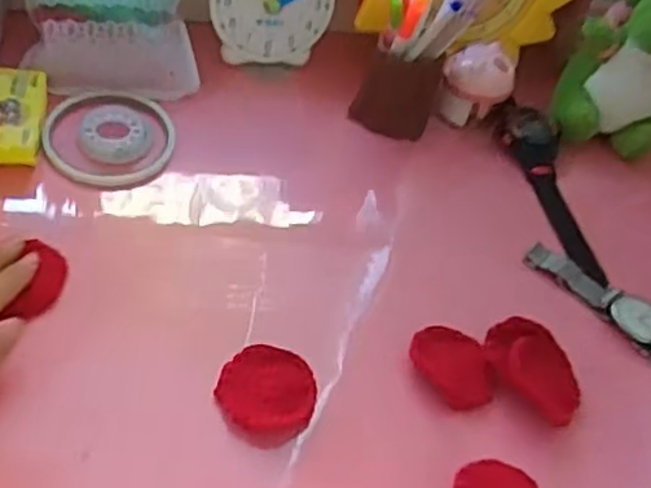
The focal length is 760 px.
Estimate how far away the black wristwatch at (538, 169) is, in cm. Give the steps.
Opposite edges: (500, 103), (609, 285)
Actual size ≈ 14.6 cm
Apparent size = √((609 − 500)² + (285 − 103)²) = 212 px
Depth = focal length × actual size / apparent size = 760 × 14.6 / 212 = 52.3 cm
